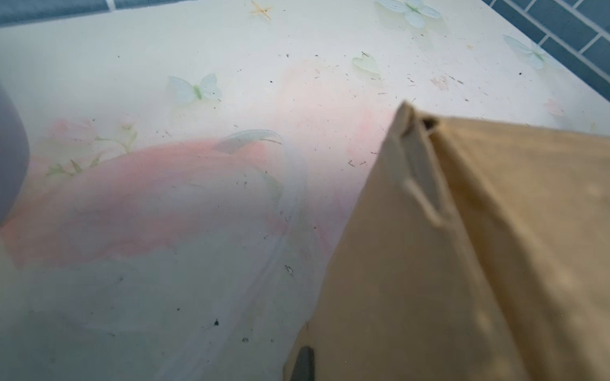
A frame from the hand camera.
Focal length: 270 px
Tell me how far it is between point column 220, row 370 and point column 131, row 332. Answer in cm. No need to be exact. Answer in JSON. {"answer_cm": 5}
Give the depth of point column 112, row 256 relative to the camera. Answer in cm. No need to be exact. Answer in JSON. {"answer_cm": 17}
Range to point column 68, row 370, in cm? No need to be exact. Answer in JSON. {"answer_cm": 14}
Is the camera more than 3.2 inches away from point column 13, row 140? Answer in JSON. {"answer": true}
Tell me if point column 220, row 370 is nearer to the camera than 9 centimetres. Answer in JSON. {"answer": false}
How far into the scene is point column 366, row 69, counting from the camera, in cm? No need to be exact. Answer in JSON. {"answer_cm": 32}
